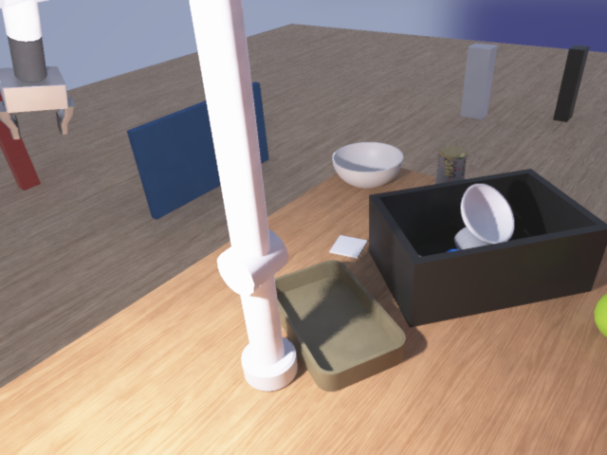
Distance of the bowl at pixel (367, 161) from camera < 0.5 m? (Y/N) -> N
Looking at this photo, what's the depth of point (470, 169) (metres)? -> 2.685
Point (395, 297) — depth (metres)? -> 0.757
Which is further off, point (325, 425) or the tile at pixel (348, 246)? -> tile at pixel (348, 246)
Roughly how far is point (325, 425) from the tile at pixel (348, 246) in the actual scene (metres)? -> 0.370
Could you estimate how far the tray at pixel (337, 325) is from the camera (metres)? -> 0.724
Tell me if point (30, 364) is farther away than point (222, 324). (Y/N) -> Y
